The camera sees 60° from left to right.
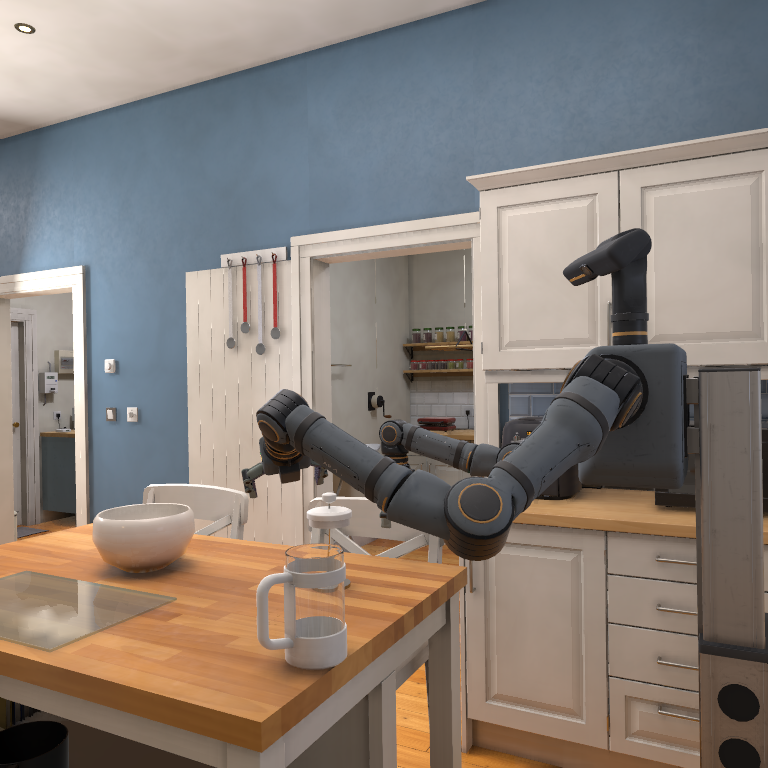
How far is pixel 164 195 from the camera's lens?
3885 millimetres

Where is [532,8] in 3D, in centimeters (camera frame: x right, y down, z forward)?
(65.0, -164.2, 289.0)

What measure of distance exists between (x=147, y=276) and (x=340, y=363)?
175.0 centimetres

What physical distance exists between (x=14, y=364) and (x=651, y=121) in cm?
611.8

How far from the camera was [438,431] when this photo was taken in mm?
5967

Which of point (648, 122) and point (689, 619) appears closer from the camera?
point (689, 619)

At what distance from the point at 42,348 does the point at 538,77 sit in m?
5.68

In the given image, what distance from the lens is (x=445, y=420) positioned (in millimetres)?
5865

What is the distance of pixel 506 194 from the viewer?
8.630 feet

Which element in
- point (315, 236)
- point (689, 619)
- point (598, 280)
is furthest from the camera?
point (315, 236)

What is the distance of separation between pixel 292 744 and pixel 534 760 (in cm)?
176.2

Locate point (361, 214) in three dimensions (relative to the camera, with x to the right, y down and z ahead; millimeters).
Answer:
(-112, -843, 3288)

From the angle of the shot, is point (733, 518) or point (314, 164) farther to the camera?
point (314, 164)

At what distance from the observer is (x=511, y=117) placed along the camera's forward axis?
9.640 ft

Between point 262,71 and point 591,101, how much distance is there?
1.78m

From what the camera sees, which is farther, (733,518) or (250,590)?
(250,590)

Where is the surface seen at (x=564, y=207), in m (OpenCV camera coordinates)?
(0.691, -0.676, 2.531)

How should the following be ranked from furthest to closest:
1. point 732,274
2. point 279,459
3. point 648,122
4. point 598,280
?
1. point 648,122
2. point 598,280
3. point 732,274
4. point 279,459

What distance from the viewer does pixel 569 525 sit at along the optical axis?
2228 millimetres

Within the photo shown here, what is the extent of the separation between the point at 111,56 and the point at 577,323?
2.77m

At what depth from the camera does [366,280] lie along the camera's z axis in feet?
18.56

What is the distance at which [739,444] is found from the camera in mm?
1054

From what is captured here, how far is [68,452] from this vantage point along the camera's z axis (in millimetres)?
6460
